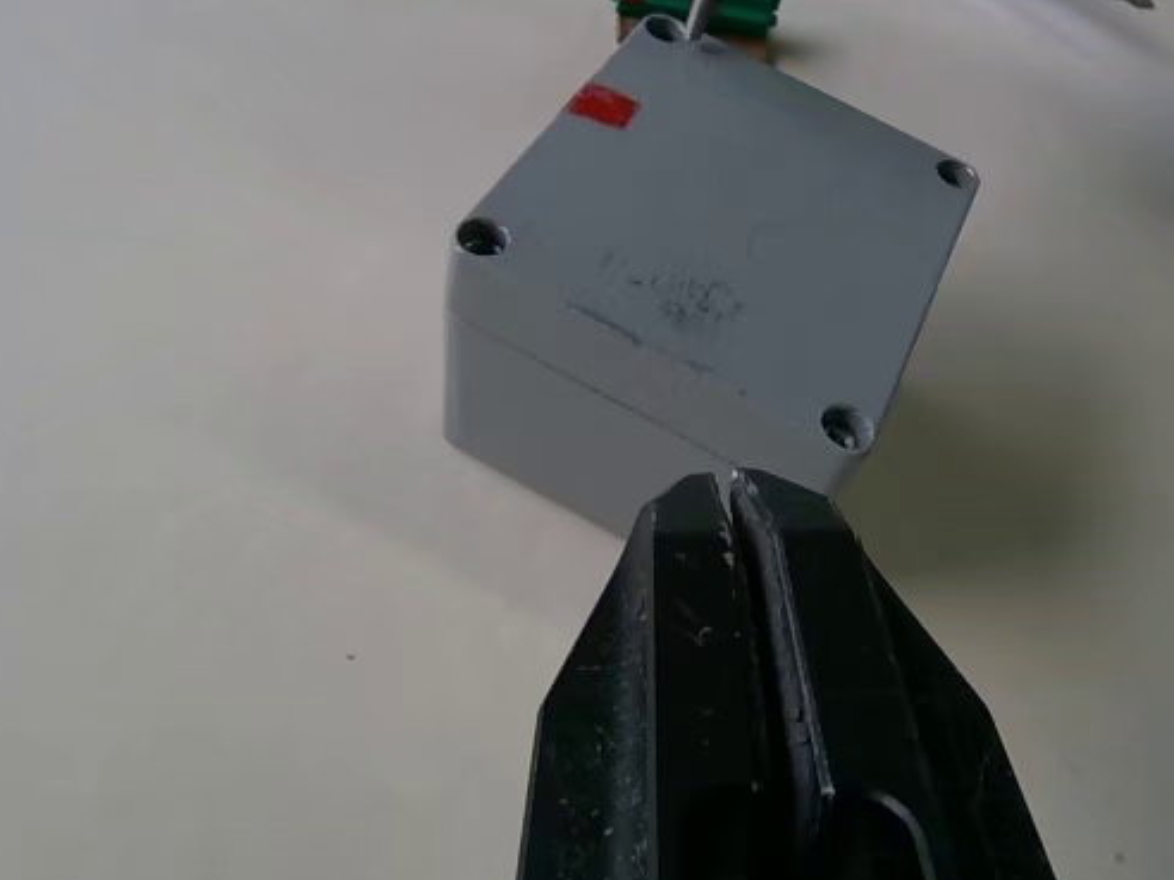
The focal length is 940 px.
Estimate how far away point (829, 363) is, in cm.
14.6
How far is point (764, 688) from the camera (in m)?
0.067
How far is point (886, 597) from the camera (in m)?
0.072
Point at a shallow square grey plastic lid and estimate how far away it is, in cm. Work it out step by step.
Pixel: (752, 232)
Edges: (525, 153), (914, 334)
Span in pixels = √((914 − 525)² + (334 − 153)²) = 429 px
Actual span ≈ 7.1 cm
Depth = focal length × actual span / span in pixels = 940 × 7.1 / 429 = 15.6 cm
